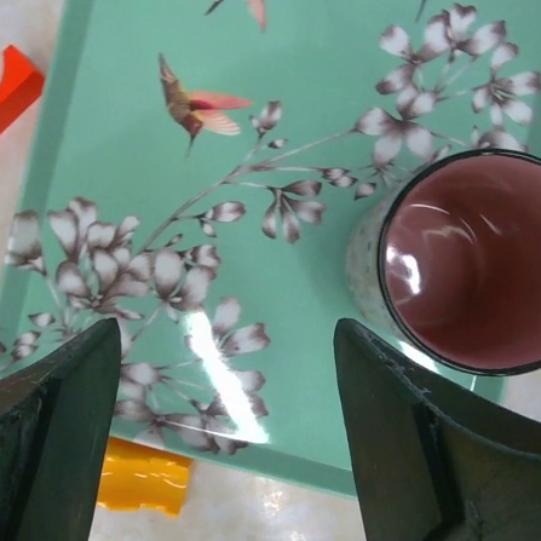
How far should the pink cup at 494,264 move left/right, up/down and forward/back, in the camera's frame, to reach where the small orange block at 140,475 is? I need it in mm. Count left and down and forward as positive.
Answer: (198, 126, 27)
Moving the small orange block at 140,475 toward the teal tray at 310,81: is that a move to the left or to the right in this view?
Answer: right
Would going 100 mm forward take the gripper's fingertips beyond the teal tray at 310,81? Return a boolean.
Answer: False
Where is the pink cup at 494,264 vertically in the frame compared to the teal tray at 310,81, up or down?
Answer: down
